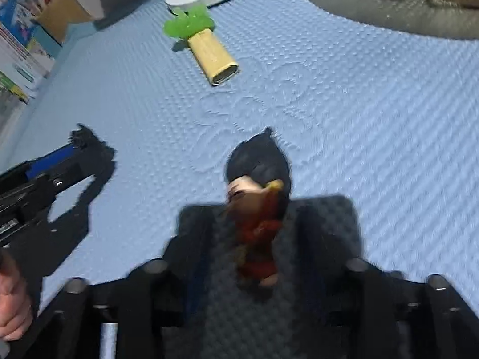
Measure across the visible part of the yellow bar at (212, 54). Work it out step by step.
Actual size ≈ 2.4 cm
Edge pixels: (198, 64), (224, 48)
Size in the image = sqrt((224 - 198)^2 + (64 - 48)^2) = 31 px
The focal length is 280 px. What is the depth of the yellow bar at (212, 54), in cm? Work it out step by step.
Distance = focal length * actual size / size in the image = 280 * 2.4 / 31 = 21.7 cm
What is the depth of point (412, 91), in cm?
13.6
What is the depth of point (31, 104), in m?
0.436
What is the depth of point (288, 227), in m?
0.126
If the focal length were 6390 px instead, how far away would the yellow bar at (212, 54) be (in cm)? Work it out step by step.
Distance = focal length * actual size / size in the image = 6390 * 2.4 / 31 = 494.7 cm
